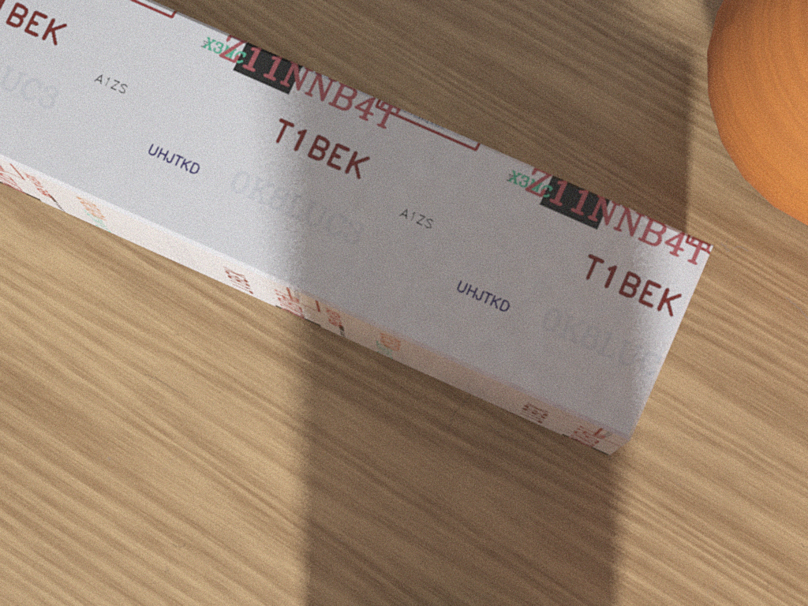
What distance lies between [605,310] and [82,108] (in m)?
0.115

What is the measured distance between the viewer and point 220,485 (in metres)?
0.351

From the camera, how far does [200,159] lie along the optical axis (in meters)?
0.329

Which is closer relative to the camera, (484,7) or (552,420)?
(552,420)

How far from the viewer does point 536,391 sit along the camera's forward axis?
1.051 ft

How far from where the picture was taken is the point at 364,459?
0.352 meters

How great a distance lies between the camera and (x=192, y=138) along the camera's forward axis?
1.081 ft

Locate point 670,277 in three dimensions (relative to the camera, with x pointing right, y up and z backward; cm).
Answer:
(5.4, 0.5, -32.5)

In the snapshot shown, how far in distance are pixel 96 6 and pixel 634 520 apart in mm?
159

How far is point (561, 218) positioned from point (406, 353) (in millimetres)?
43

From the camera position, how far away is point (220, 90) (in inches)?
13.05

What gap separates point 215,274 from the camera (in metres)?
0.352

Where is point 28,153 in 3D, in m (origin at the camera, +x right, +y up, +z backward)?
(-0.077, 0.031, -0.329)

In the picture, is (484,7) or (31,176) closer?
(31,176)

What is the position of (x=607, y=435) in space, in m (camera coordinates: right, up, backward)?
(0.041, -0.027, -0.326)

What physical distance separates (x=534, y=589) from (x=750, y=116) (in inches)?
4.36

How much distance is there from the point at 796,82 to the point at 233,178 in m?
0.113

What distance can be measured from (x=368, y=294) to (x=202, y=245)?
35 millimetres

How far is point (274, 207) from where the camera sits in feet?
1.073

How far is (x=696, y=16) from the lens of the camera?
0.371 metres
